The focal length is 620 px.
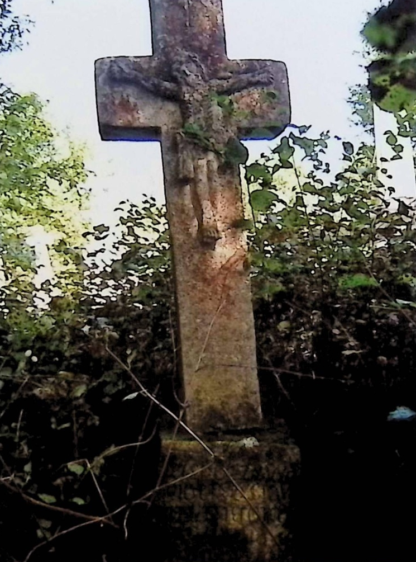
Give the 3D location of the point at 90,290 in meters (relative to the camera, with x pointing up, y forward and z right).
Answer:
(-0.04, 2.55, -0.48)

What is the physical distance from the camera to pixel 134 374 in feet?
6.87

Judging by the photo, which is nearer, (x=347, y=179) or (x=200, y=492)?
(x=200, y=492)

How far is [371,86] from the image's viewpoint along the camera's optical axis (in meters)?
1.32

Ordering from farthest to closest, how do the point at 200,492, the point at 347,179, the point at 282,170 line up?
the point at 282,170, the point at 347,179, the point at 200,492

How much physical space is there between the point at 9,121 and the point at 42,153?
0.20 metres

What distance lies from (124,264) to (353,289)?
92 cm

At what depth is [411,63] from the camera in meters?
0.97

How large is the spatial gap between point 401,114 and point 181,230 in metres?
0.67

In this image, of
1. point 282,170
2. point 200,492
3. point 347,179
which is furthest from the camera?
point 282,170

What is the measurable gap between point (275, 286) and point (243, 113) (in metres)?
0.58

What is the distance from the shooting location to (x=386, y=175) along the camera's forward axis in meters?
2.10

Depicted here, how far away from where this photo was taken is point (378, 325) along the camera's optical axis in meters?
2.07

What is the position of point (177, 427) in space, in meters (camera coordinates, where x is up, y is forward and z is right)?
(-0.40, 1.70, -0.08)

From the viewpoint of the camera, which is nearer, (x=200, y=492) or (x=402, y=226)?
(x=200, y=492)

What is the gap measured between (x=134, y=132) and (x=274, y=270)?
680 millimetres

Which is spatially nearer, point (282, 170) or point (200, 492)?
point (200, 492)

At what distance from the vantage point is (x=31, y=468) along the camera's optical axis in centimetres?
182

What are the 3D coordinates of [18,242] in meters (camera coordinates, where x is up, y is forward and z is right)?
(0.16, 2.60, -0.80)

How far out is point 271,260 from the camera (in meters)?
2.05

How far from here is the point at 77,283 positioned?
257 centimetres

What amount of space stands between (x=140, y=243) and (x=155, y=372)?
2.16 feet

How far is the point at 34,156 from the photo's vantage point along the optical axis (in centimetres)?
282
